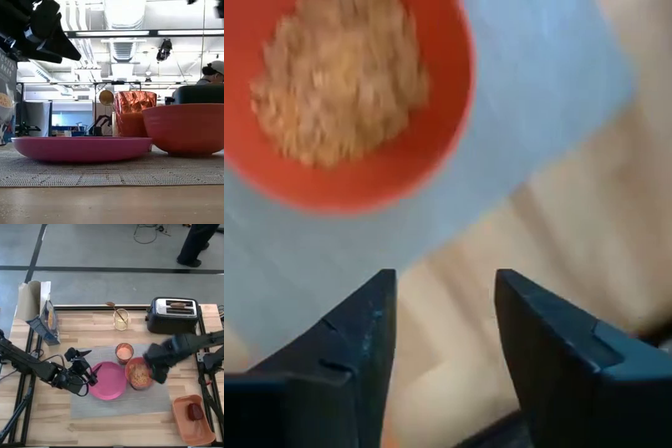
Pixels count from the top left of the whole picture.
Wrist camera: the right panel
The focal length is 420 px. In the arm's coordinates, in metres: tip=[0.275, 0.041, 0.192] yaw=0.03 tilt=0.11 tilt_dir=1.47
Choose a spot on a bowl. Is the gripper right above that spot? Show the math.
Bowl: at (326, 92)
Going straight down, the gripper lands at: (429, 182)
Gap right in the image ≈ -0.065 m
Gap up in the image ≈ 0.061 m
Image right, in the arm's axes = (cos(yaw), sin(yaw)) = (cos(0.03), sin(0.03)) = (1.000, 0.030)
Image up, in the arm's axes = (-sin(yaw), cos(yaw)) = (-0.030, 1.000)
Move = gap right × image right + gap up × image up = -0.065 × (1.000, 0.030) + 0.061 × (-0.030, 1.000) = (-0.067, 0.059) m
New position = tip + move = (0.275, 0.041) + (-0.067, 0.059) = (0.208, 0.100) m
Length of the move = √((-0.067)² + 0.059²) = 0.089 m
Lined up (within 0.02 m)? 0.089 ≥ 0.02, so no
